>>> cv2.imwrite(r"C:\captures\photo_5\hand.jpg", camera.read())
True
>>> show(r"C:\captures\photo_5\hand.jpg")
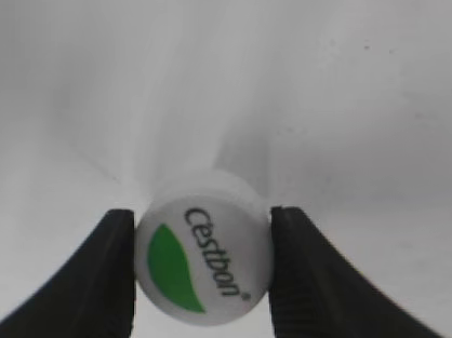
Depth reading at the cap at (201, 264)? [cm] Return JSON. {"estimate_cm": 10.9}
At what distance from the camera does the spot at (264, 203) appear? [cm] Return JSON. {"estimate_cm": 12.8}
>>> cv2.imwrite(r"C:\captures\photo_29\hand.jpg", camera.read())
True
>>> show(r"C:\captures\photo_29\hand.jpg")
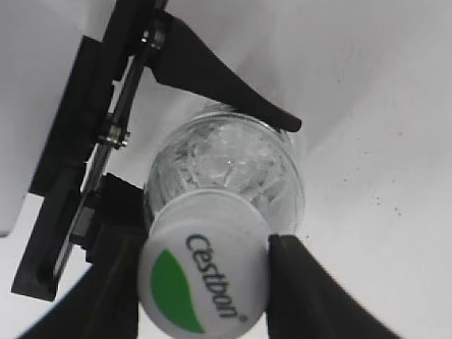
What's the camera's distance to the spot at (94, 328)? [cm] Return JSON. {"estimate_cm": 8.0}
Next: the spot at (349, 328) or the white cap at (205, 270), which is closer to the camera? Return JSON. {"estimate": "spot at (349, 328)"}
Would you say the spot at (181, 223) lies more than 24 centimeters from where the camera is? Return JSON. {"estimate": false}
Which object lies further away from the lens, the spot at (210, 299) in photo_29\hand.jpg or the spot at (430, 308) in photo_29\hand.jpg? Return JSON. {"estimate": "spot at (430, 308) in photo_29\\hand.jpg"}
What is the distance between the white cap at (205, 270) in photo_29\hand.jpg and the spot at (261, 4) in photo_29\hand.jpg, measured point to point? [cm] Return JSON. {"estimate_cm": 18.8}
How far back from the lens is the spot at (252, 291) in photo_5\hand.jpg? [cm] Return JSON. {"estimate_cm": 11.1}
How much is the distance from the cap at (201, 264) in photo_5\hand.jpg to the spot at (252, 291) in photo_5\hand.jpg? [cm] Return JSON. {"estimate_cm": 1.2}
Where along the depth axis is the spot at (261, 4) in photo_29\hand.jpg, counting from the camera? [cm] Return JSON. {"estimate_cm": 26.4}
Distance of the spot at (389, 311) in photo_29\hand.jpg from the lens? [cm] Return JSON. {"estimate_cm": 29.2}
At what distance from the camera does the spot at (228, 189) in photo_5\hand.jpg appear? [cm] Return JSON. {"estimate_cm": 11.7}
